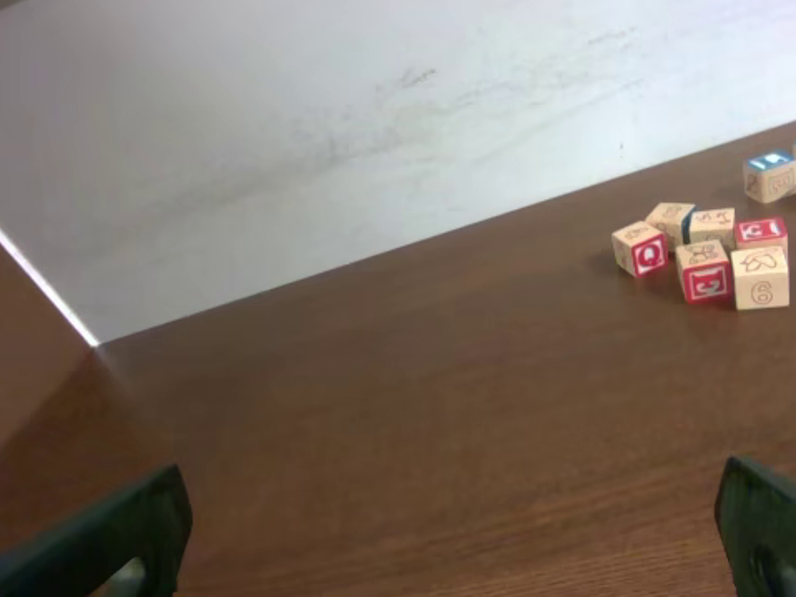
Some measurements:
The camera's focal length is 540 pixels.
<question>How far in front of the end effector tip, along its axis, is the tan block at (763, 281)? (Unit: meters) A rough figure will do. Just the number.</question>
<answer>0.24</answer>
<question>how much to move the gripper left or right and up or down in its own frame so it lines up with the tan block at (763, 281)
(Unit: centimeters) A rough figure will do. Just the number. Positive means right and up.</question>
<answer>(19, -7)</answer>
